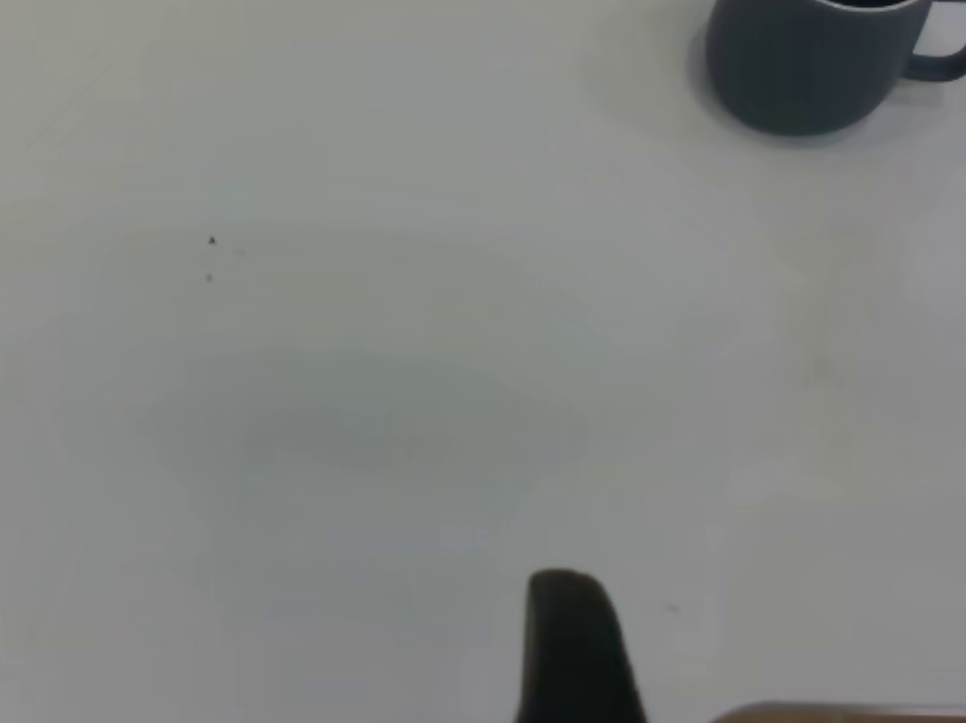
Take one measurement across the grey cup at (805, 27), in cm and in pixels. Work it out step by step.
Actual size ≈ 9.7 cm
Endpoints: (706, 27), (923, 27)
Size in pixels = 923 − 706 = 217 px
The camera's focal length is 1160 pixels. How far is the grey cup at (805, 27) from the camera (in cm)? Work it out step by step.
Distance = focal length × actual size / size in pixels = 1160 × 9.7 / 217 = 51.9 cm
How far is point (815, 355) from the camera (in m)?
0.504
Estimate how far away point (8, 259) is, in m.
0.528
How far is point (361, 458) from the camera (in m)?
0.484
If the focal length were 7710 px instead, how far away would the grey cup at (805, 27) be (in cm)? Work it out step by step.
Distance = focal length × actual size / size in pixels = 7710 × 9.7 / 217 = 344.6 cm
